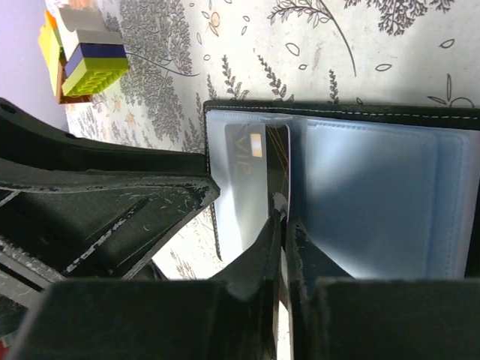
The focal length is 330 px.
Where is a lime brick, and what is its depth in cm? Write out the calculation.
Position in the image: (97, 73)
Opposite edges: (67, 76), (120, 76)
Size in pixels = 120 - 67 = 53 px
Actual size ≈ 4.4 cm
Distance from the camera = focal length × actual size / size in pixels = 330 × 4.4 / 53 = 27.4 cm
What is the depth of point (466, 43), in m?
0.092
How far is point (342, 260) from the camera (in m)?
0.136
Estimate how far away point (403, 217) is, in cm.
11.2
